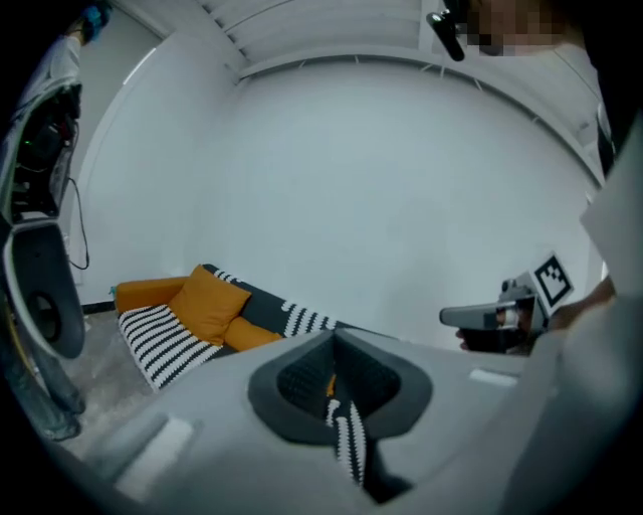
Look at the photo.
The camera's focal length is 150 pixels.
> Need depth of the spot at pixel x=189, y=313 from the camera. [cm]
64.7 centimeters.
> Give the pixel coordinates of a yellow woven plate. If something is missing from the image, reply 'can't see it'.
can't see it
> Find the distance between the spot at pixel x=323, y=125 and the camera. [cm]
84.5 centimeters.
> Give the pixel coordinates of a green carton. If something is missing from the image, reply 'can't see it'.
can't see it
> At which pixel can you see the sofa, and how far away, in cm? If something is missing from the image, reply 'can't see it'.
x=195, y=315, 64.4 centimeters
